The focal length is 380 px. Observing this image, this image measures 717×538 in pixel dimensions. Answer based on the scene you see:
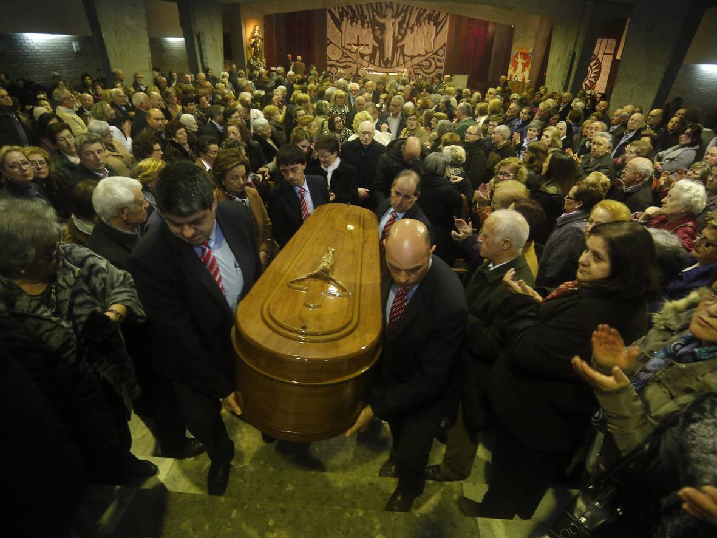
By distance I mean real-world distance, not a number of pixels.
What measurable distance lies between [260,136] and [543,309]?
5.38m

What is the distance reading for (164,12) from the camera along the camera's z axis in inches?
688

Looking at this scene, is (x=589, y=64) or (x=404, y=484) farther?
(x=589, y=64)

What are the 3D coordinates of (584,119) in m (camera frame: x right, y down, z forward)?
(6.55, -4.32, 10.93)

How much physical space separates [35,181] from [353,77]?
68.9 feet

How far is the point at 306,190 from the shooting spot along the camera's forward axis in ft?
12.4

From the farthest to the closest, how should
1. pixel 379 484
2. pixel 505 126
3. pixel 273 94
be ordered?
pixel 273 94
pixel 505 126
pixel 379 484

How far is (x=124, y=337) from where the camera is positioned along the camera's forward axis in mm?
2219

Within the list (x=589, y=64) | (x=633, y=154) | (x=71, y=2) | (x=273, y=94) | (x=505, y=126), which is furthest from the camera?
(x=589, y=64)

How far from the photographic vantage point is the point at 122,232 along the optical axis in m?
2.37

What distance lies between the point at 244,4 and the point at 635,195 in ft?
74.1

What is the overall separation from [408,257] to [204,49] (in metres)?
17.8

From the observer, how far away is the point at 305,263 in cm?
235

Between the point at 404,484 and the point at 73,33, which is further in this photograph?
the point at 73,33

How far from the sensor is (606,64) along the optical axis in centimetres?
1535

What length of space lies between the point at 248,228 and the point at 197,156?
11.4 feet

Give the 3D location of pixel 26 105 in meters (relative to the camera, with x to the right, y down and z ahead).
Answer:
(-7.32, -3.60, 8.57)

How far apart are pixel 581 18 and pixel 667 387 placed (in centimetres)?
1750

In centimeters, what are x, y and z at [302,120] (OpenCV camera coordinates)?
(-88, -233, 602)

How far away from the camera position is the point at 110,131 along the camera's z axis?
4.69 meters

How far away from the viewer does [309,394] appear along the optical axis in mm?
1721

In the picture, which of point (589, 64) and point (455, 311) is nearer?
point (455, 311)

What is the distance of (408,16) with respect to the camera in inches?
859
